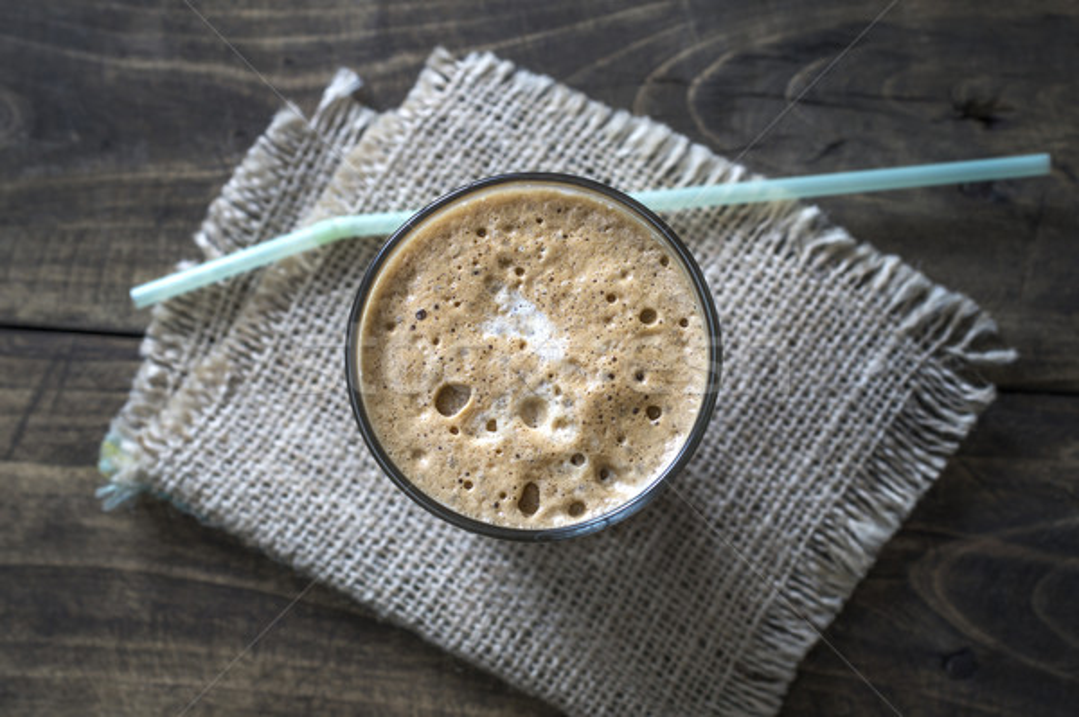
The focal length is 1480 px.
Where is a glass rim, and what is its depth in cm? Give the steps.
Position in the image: (561, 529)
Endpoints: (349, 389), (720, 338)
Size in the image = √((720 − 349)² + (389 − 338)²) = 374 px
Actual size ≈ 7.2 cm
Depth = focal length × actual size ÷ size in the image = 1480 × 7.2 ÷ 374 = 28.5 cm
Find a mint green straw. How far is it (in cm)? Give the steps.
Position in the image: (650, 198)
Endpoints: (132, 292), (1045, 155)
Size in the image = √((1045 − 132)² + (292 − 155)²) = 923 px
Actual size ≈ 20.7 cm
Depth = focal length × actual size ÷ size in the image = 1480 × 20.7 ÷ 923 = 33.2 cm
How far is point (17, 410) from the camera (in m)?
0.34
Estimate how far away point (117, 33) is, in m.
0.35
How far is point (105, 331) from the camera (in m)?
0.34
